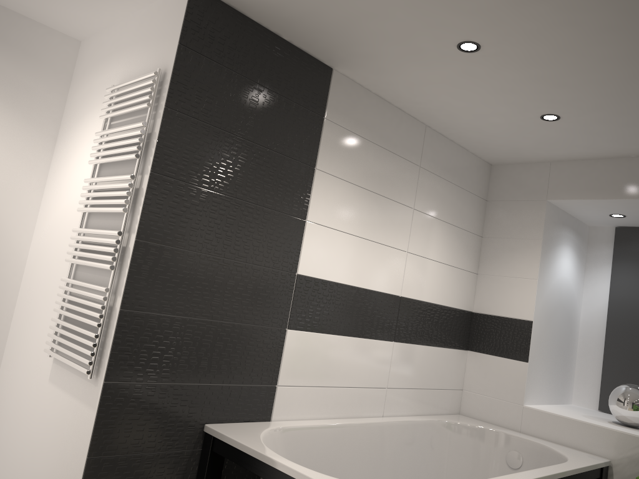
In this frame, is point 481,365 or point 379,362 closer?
point 379,362

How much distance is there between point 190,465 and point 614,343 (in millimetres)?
3234

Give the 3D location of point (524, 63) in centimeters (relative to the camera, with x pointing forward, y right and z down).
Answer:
(257, 95, -73)

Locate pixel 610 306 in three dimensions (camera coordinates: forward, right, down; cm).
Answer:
(417, 220, 64)

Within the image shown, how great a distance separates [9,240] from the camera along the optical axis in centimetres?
296

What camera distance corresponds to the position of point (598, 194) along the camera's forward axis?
361 cm

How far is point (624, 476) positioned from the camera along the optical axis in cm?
317

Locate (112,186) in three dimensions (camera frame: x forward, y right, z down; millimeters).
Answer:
(2339, -875, -146)

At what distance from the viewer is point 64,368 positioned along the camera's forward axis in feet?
7.83

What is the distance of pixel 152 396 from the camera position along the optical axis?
2263 mm

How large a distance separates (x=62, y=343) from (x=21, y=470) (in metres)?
0.60

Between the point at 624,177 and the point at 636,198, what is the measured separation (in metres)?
0.16

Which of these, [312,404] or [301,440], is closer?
[301,440]

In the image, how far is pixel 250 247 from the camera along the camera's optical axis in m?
2.60

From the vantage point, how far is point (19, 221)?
2.99m

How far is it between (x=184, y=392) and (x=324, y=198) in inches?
47.0

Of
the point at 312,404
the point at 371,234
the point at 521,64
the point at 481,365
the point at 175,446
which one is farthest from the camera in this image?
the point at 481,365

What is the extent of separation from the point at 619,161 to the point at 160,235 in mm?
2931

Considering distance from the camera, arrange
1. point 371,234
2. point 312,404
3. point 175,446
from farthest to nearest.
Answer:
point 371,234 → point 312,404 → point 175,446

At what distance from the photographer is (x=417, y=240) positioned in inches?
140

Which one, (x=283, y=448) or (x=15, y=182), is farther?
(x=15, y=182)

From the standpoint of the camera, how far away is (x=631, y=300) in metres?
4.08

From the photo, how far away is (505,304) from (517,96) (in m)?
1.59
